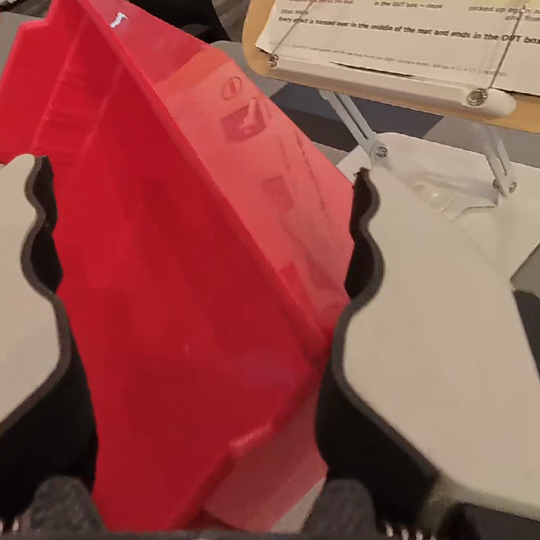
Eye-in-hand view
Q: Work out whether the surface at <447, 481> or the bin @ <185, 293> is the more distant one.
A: I think the bin @ <185, 293>.
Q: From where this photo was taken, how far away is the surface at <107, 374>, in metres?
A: I'd estimate 0.283 m.
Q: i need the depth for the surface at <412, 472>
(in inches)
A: 2.8 in from the camera.
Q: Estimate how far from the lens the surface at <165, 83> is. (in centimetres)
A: About 15.2 cm from the camera.
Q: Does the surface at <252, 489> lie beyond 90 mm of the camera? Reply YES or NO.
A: YES
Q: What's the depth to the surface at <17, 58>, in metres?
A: I'd say 0.237 m.
